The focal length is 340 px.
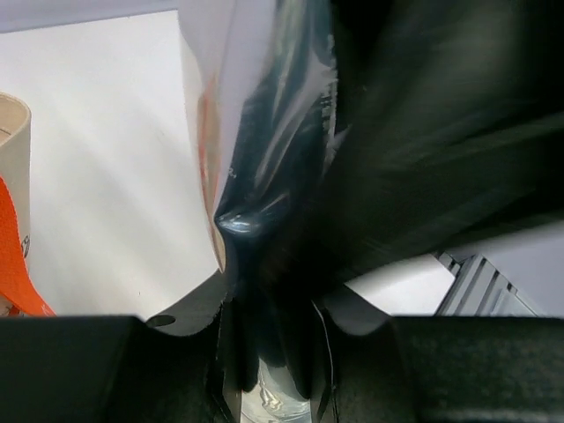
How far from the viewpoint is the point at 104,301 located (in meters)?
0.351

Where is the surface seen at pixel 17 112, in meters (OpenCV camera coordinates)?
(-0.154, -0.059, 0.197)

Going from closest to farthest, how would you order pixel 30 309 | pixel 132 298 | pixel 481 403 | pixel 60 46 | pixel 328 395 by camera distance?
pixel 481 403 → pixel 328 395 → pixel 30 309 → pixel 132 298 → pixel 60 46

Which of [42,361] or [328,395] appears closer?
[42,361]

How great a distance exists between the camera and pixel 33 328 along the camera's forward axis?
0.033m

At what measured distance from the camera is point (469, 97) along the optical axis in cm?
5.8

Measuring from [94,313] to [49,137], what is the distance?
0.765 feet

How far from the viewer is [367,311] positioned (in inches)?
3.21

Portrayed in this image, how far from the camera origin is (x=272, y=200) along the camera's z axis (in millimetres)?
82

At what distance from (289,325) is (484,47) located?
0.076m

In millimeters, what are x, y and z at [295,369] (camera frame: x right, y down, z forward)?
(4, 45, 100)

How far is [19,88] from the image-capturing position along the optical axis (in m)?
0.443

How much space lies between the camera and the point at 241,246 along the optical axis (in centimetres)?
8.1

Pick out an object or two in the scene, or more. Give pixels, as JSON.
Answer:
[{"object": "foil", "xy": [270, 142]}]

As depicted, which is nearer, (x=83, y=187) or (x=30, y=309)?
(x=30, y=309)

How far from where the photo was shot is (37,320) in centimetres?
3.4

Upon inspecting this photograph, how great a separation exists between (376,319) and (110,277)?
1.177ft

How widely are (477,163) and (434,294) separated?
0.515 metres
